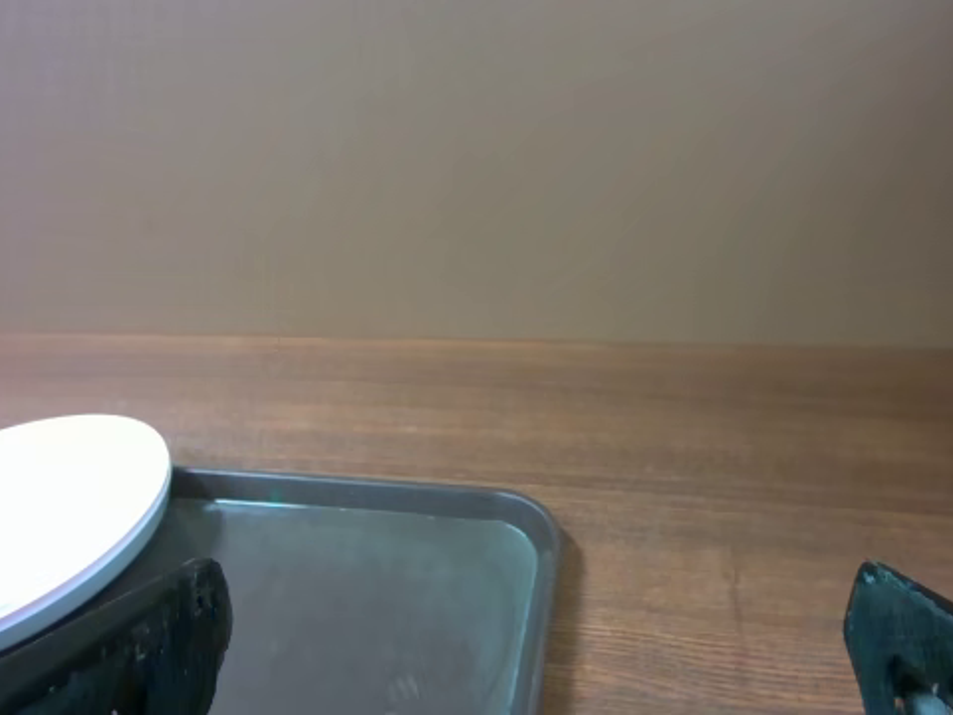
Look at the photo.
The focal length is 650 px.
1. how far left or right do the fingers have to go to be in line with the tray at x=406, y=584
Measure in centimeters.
7 cm to the left
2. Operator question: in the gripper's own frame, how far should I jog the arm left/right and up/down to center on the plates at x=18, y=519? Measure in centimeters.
31 cm to the left; 18 cm down
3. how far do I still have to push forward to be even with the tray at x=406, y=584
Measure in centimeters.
about 19 cm
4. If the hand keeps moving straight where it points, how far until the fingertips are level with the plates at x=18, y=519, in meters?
about 0.23 m
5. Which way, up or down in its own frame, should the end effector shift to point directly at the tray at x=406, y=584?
down
